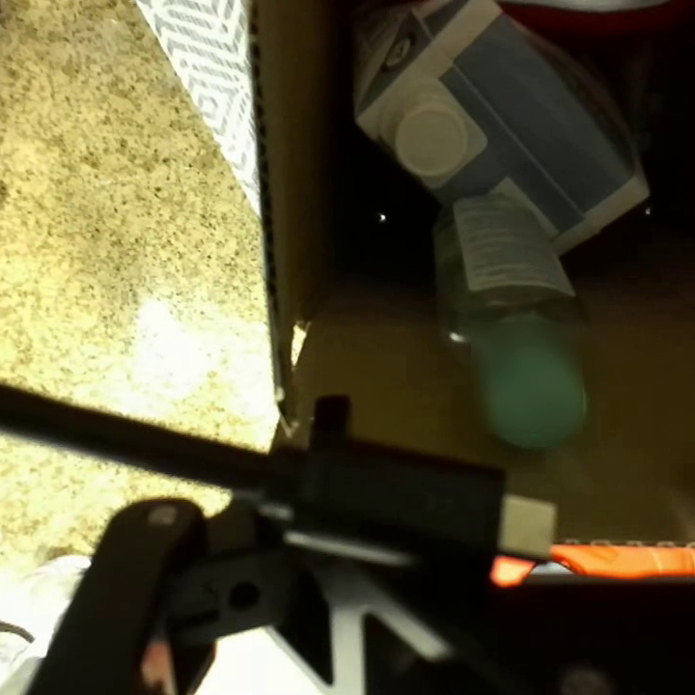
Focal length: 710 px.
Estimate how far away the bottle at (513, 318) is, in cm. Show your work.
Physical size ≈ 3.4 cm
Opposite edges: (459, 344), (574, 291)
Size in pixels = √((574 - 459)² + (344 - 291)²) = 127 px
Distance = focal length × physical size / size in pixels = 710 × 3.4 / 127 = 19.0 cm
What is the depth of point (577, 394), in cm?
16.1
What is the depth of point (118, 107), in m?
0.456
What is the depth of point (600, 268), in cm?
28.4
